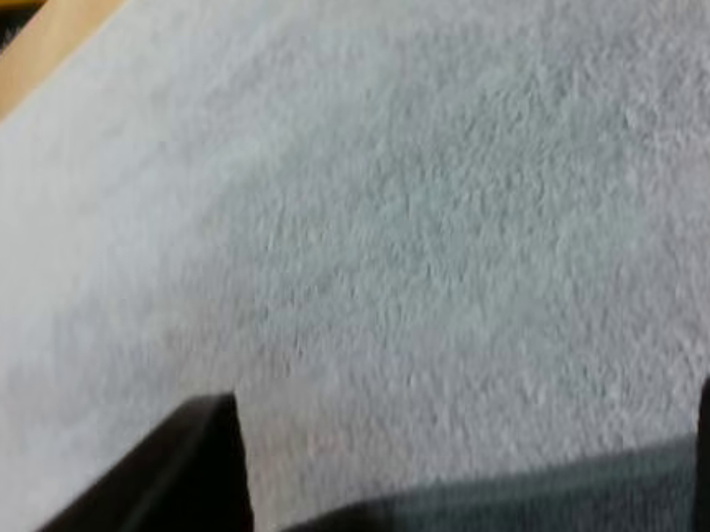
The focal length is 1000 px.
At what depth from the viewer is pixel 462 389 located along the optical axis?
29.5 cm

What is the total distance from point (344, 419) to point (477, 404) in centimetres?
6.4

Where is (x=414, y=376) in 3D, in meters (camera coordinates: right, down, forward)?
(0.019, 0.035, 0.312)

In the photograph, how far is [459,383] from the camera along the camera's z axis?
0.30m

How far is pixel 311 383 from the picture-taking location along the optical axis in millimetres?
354

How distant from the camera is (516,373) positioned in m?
0.28

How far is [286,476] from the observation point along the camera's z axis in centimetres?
36.4

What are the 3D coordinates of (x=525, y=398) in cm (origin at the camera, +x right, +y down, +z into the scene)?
(4.7, 3.7, 27.5)

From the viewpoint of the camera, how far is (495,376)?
0.932 ft

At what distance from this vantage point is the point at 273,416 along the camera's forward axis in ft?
1.22

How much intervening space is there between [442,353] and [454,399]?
0.047 feet

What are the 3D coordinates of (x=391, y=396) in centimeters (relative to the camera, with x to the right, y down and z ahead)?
(1.2, 4.2, 32.0)

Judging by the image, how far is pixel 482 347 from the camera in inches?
11.37

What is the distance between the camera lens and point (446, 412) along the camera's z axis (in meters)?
0.30
